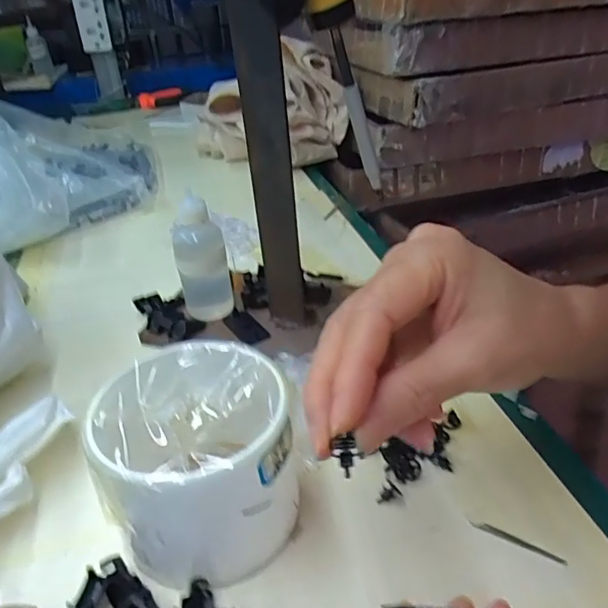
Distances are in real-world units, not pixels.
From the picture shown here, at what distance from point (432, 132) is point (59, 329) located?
449 millimetres

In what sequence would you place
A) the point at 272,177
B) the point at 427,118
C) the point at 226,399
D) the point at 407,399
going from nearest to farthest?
the point at 407,399
the point at 226,399
the point at 272,177
the point at 427,118

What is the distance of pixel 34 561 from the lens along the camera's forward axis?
24.4 centimetres

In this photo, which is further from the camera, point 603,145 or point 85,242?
point 603,145

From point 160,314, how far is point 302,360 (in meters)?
0.111

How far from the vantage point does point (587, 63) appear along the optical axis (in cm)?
64.6

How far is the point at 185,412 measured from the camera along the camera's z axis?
0.742 feet

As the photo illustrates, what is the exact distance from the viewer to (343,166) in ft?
2.228

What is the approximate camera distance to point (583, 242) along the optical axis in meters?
0.725

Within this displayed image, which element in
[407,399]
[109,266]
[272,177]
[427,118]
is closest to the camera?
[407,399]

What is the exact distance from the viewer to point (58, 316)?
421 millimetres

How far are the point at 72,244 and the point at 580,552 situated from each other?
49.3cm

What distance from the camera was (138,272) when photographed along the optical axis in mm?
490

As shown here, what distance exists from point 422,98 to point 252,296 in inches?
13.03

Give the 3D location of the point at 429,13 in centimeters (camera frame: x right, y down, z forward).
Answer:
(12.9, -29.8, 55.0)

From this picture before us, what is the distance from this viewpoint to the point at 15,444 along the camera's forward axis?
0.272m

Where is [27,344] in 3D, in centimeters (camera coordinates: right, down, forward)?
(-17.9, 2.7, 34.0)

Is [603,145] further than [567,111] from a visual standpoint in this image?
Yes

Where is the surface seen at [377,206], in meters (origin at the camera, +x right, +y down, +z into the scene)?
(0.093, -0.122, 0.668)

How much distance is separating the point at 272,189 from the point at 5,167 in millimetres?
287

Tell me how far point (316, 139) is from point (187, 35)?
33.93 inches

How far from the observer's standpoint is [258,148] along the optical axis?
1.005 feet

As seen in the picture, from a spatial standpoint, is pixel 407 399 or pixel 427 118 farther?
pixel 427 118
